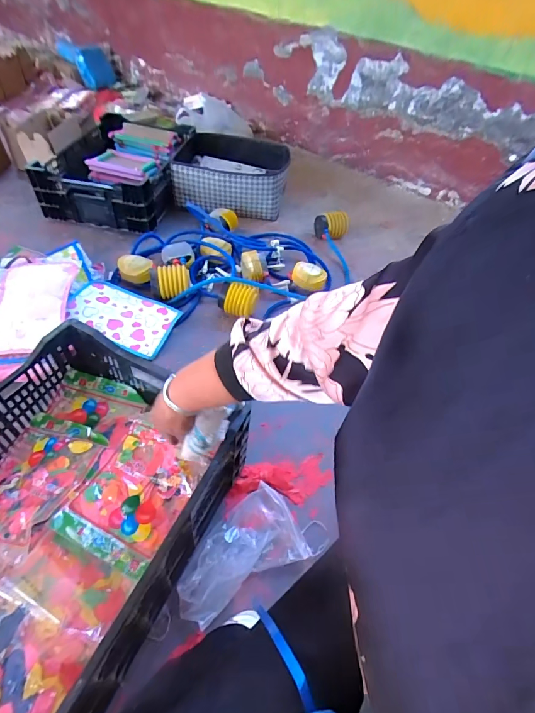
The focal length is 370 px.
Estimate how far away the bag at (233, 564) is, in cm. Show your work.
Endpoints: (180, 615), (300, 530)
Actual span ≈ 26.7 cm
Apparent span = sqrt((300 - 180)^2 + (615 - 530)^2) = 147 px
Depth = focal length * actual span / apparent span = 370 * 26.7 / 147 = 67.2 cm
